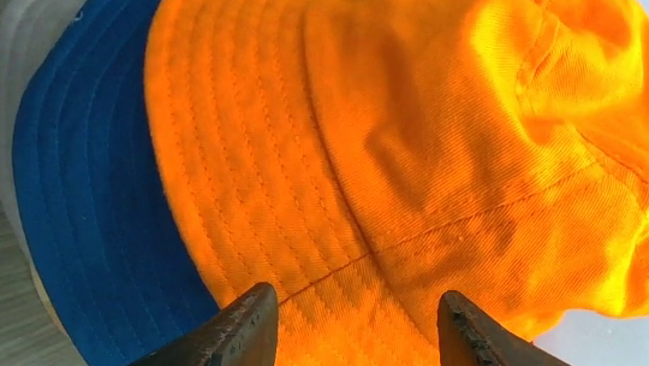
Picture this frame reflected across its horizontal center line. On which side of the blue hat at x=131, y=297, left or right, does the orange hat at x=432, y=129 land?
Answer: Right
Moving sideways, through which edge could the blue hat at x=131, y=297 leave the frame only after the longer trip: right or left?
Answer: Right
If the left and right halves of the photo were swapped, would the orange hat at x=432, y=129 end up in the left half?
Answer: Yes
If the robot must leave behind whichever item appears nearer the top of the photo, which of the blue hat at x=131, y=297 or the orange hat at x=432, y=129 does it take?
Answer: The blue hat
